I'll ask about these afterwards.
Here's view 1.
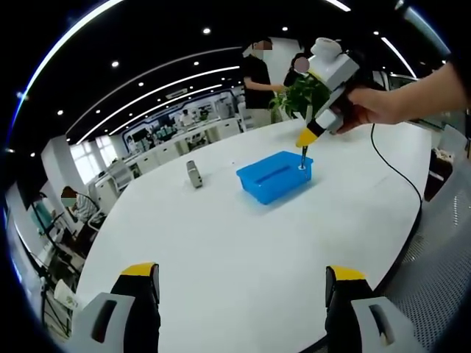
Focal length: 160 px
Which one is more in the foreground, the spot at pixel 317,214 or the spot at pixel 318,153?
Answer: spot at pixel 317,214
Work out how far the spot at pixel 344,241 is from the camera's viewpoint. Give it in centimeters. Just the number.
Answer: 20.0
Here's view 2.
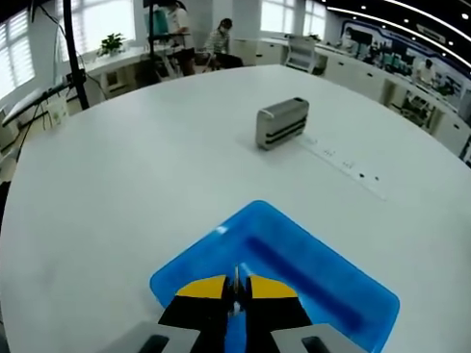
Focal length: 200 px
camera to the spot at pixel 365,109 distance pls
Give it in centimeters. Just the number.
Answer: 54.1
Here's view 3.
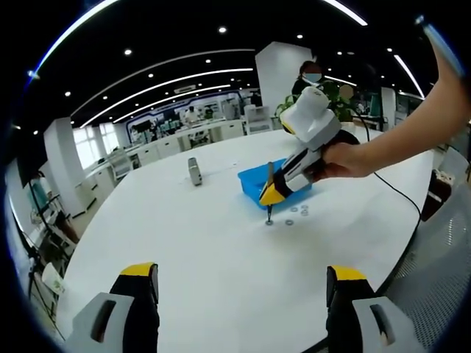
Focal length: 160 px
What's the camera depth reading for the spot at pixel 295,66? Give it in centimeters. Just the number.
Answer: 218.6
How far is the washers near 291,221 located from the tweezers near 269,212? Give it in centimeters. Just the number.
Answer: 4.6
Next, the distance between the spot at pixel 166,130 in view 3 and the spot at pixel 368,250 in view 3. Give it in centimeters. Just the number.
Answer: 579.8
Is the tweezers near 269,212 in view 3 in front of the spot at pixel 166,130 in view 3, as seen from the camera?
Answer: Yes.
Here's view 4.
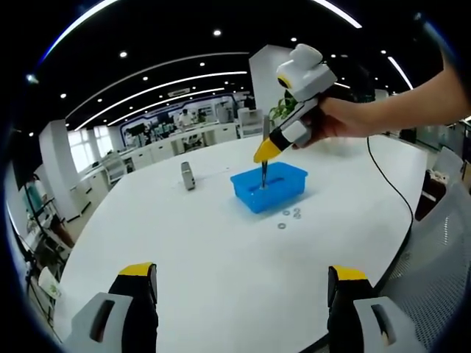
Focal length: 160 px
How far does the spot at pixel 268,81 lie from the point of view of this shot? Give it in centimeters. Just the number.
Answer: 273.3
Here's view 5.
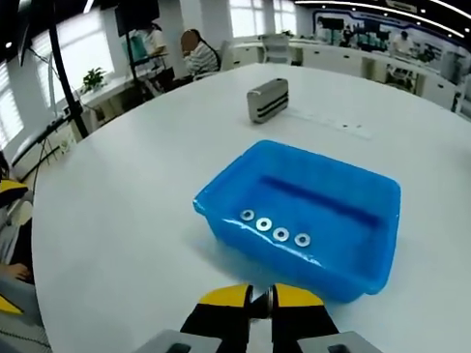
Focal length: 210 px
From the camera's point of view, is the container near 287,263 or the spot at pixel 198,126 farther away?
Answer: spot at pixel 198,126
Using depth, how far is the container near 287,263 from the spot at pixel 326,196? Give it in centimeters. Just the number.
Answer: 10.5
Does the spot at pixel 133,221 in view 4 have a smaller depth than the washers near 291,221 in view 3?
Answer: No.
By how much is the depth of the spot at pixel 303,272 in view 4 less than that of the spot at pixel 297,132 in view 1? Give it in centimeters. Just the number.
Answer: 60.7
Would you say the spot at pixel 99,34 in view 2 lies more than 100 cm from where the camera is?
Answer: Yes.
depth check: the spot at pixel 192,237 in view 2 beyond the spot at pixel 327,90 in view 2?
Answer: No.
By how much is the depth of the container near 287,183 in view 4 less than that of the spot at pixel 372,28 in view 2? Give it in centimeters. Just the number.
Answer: 316.8
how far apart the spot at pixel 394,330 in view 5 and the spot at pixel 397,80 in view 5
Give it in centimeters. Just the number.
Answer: 441.0
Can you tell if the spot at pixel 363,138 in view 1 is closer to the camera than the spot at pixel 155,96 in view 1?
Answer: Yes.
